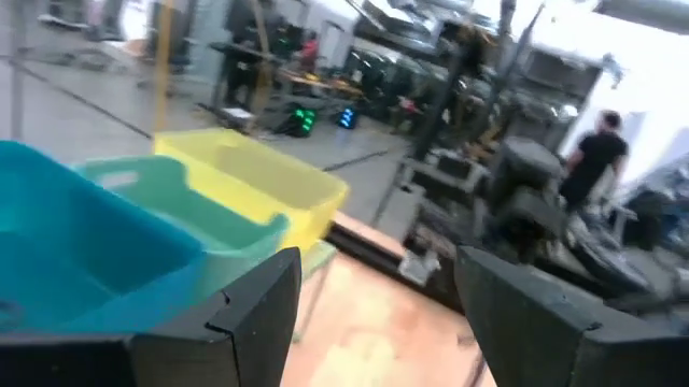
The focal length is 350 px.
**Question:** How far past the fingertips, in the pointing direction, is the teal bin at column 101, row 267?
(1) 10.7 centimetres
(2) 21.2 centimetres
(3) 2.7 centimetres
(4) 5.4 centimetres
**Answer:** 1

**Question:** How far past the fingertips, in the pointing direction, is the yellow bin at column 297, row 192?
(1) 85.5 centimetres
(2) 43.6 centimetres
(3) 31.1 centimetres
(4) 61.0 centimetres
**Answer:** 3

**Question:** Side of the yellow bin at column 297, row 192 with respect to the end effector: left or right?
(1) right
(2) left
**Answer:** 2

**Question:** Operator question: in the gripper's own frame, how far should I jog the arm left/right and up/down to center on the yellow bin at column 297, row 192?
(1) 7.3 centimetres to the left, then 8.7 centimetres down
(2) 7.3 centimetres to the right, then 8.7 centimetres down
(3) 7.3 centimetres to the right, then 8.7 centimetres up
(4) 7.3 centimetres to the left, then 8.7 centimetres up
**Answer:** 1

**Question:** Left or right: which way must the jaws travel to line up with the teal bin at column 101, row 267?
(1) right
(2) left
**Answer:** 2

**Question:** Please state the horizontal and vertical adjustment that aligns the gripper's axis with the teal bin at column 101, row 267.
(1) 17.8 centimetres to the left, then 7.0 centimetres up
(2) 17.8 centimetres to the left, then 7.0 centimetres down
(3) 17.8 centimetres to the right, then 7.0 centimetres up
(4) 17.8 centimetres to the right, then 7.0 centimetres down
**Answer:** 2

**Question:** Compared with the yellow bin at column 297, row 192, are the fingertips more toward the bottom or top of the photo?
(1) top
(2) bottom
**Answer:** 2

